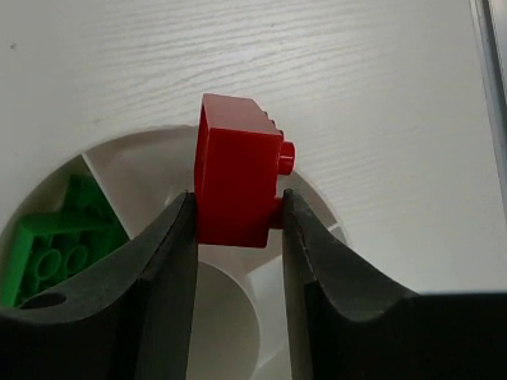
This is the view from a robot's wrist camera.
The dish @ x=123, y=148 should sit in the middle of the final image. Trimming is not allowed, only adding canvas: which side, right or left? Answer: left
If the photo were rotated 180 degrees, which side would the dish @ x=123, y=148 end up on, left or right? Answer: right
